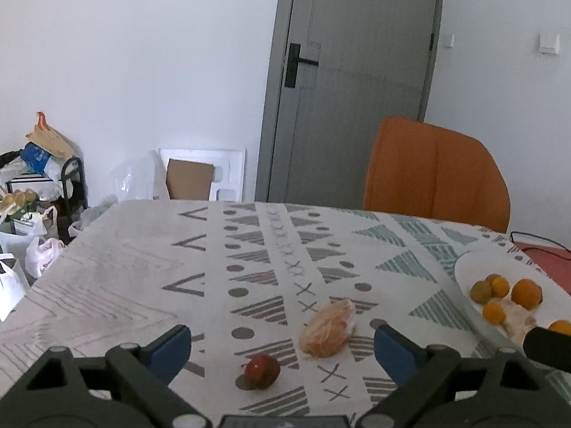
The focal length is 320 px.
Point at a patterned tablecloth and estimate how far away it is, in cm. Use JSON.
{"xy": [123, 275], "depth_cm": 30.4}
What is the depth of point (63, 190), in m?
1.370
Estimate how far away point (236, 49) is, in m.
1.355
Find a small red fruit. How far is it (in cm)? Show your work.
Position in the image: (259, 369)
Opposite edges: (252, 386), (271, 356)
Size in the image = sqrt((271 - 252)^2 + (386 - 356)^2) = 36 px
Actual size: about 2.5 cm
Depth = focal length * actual size / size in the image = 320 * 2.5 / 36 = 22.2 cm
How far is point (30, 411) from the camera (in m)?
0.050
